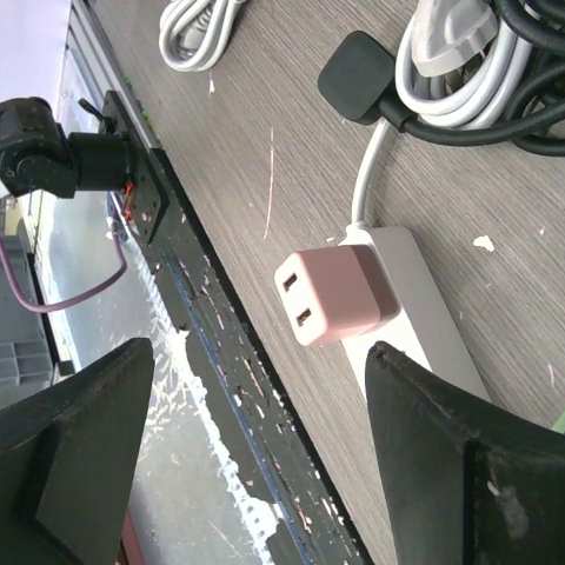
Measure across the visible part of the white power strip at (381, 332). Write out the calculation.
Actual size: about 5.5 cm
Edge pixels: (346, 349), (444, 303)
Size in the image = sqrt((444 - 346)^2 + (349 - 303)^2) = 108 px
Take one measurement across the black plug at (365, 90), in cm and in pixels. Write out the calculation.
Actual size: about 3.4 cm
Edge pixels: (341, 115), (394, 62)
Size in the image = sqrt((394 - 341)^2 + (115 - 62)^2) = 75 px
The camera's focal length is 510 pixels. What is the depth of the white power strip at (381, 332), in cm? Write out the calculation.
Depth = focal length * actual size / size in the image = 510 * 5.5 / 108 = 26.0 cm
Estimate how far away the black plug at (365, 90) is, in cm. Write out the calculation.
Depth = focal length * actual size / size in the image = 510 * 3.4 / 75 = 23.1 cm
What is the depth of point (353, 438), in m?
0.32
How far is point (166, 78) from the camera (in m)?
0.49
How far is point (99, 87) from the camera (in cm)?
65.4
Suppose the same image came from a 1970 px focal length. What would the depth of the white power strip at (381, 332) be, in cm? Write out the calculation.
Depth = focal length * actual size / size in the image = 1970 * 5.5 / 108 = 100.3 cm
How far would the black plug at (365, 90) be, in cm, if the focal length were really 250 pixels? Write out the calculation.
Depth = focal length * actual size / size in the image = 250 * 3.4 / 75 = 11.3 cm
